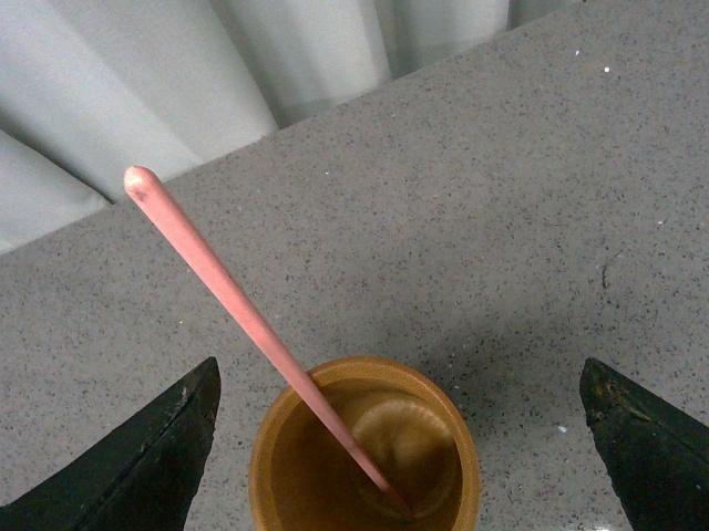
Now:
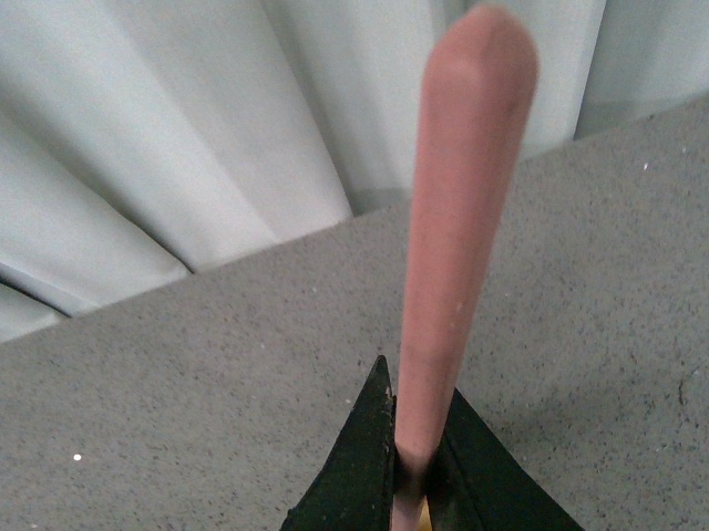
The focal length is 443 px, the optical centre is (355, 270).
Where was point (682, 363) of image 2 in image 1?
[607, 248]
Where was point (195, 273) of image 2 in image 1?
[114, 203]
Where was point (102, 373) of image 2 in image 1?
[23, 314]
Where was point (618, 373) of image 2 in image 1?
[545, 263]
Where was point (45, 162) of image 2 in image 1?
out of view
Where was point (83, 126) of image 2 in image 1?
out of view
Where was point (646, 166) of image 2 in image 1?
[577, 52]
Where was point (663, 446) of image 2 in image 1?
[585, 329]
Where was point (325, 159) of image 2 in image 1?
[234, 61]
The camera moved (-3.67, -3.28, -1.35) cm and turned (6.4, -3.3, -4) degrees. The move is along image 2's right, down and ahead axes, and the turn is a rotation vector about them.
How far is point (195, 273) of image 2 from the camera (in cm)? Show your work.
In image 1: (114, 203)
Lens distortion: small
Without the rotation = (114, 203) rotated by (-6.4, 3.3, 4) degrees = (152, 239)
Parallax in x = 152 − 195 = -43 px
Pixels from centre = 152 − 355 = -203 px
Depth = (focal length × move right − pixels from centre × move ahead) / parallax = (443 × (-3.67) − (-203) × (-1.35)) / (-43) = (-1625.81 − 274.05) / (-43) = -1899.86 / (-43) = 44.2 cm
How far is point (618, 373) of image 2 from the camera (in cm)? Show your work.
In image 1: (545, 263)
Lens distortion: small
Without the rotation = (545, 263) rotated by (-6.4, 3.3, 4) degrees = (576, 328)
Parallax in y = 328 − 373 = -45 px
Pixels from centre = 328 − 270 = 58 px
Depth = (focal length × move down − pixels from centre × move ahead) / parallax = (443 × (-3.28) − 58 × (-1.35)) / (-45) = (-1453.04 − (-78.3)) / (-45) = -1374.74 / (-45) = 30.5 cm
